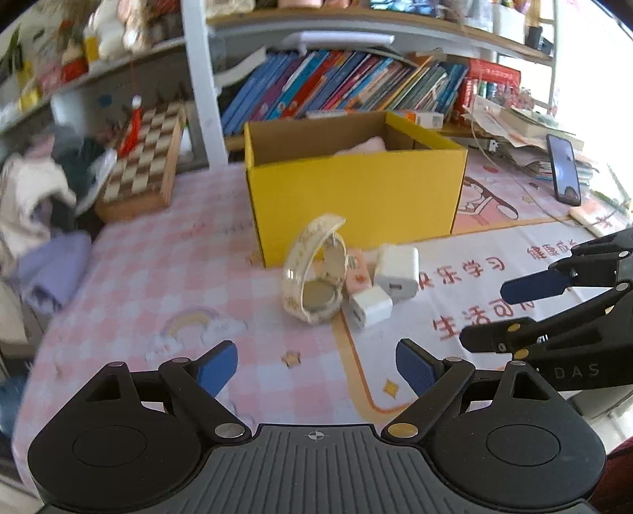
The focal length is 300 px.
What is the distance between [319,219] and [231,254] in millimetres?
153

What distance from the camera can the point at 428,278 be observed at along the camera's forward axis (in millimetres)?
304

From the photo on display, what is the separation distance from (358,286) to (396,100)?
1.938 feet

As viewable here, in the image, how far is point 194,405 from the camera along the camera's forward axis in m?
0.067

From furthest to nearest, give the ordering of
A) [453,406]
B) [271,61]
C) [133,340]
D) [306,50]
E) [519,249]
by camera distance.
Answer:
[271,61] > [306,50] > [519,249] > [133,340] > [453,406]

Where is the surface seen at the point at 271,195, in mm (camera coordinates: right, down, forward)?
(-43, -72, 267)

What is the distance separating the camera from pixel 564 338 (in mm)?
86

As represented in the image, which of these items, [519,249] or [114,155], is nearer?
[519,249]

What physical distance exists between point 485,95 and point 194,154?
2.738ft

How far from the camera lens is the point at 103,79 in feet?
1.892

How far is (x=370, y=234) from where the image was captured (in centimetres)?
32.6

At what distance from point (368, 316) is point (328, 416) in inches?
3.50

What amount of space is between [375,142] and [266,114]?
1.088 feet

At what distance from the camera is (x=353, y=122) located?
435mm

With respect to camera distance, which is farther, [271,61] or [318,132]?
[271,61]

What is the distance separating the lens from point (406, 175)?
0.284m

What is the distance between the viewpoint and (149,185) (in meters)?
0.425

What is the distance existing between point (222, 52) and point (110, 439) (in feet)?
2.958

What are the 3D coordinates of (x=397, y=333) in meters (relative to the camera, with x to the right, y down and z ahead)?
(0.071, 0.055, 0.253)

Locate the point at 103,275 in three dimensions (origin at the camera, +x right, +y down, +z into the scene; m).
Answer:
(-0.300, 0.004, 0.335)

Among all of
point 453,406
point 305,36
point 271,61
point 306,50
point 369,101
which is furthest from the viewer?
point 369,101

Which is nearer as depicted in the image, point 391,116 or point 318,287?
point 318,287

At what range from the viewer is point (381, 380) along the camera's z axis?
0.722ft
